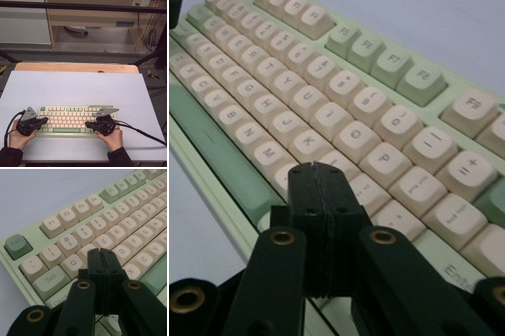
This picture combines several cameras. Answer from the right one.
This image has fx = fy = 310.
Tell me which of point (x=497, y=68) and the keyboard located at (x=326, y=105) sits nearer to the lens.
the keyboard located at (x=326, y=105)

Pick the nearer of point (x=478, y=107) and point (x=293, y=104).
point (x=478, y=107)

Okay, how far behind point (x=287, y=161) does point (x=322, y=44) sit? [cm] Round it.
5 cm

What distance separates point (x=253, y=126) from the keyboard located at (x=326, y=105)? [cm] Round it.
4 cm

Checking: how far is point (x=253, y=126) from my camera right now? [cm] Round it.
16 cm

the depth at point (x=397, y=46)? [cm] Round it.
18 cm

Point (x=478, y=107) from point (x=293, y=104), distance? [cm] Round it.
9 cm

